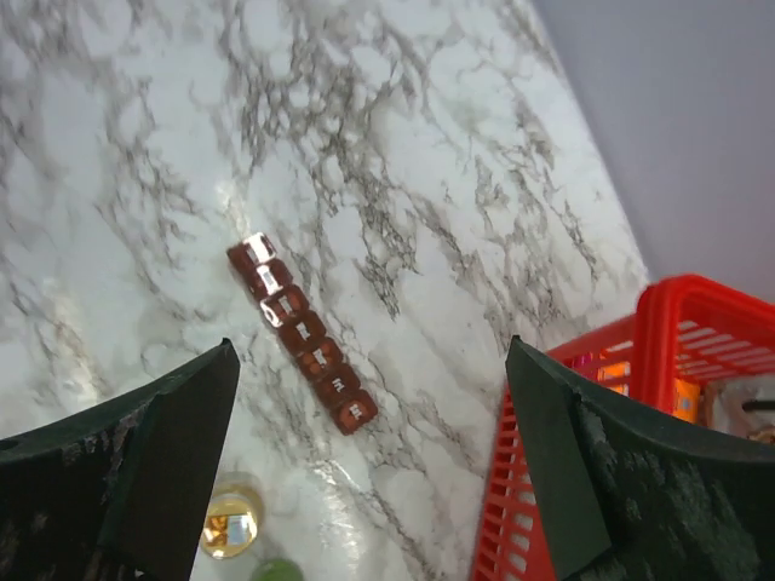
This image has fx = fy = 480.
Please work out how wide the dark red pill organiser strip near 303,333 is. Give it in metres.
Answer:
0.040
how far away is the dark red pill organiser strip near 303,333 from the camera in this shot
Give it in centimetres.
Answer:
42.9
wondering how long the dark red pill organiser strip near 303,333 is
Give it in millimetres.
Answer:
199
